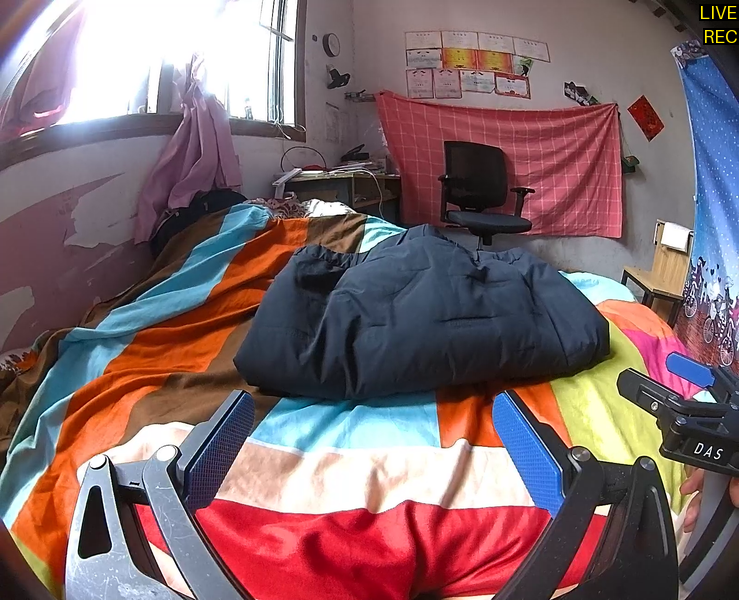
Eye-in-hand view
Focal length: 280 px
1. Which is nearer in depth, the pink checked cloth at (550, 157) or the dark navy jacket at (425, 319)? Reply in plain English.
The dark navy jacket is closer to the camera.
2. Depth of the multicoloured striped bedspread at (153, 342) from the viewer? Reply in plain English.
Roughly 35.3 cm from the viewpoint.
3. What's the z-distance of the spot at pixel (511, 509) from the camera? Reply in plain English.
Depth: 17.8 cm.
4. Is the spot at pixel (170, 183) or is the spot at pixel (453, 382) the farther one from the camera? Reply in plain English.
The spot at pixel (170, 183) is the more distant one.
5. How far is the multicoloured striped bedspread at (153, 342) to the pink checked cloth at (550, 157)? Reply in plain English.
Estimated: 228.2 cm.
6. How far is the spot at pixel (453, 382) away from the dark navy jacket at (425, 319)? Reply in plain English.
Looks like 8.1 cm.
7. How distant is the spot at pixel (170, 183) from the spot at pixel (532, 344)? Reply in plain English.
About 94.0 cm.
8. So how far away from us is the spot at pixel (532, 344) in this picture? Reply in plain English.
Depth: 29.7 cm.
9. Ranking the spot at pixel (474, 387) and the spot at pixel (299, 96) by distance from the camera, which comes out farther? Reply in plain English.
The spot at pixel (299, 96) lies farther out.
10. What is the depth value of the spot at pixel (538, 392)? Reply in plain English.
Close to 30.5 cm.
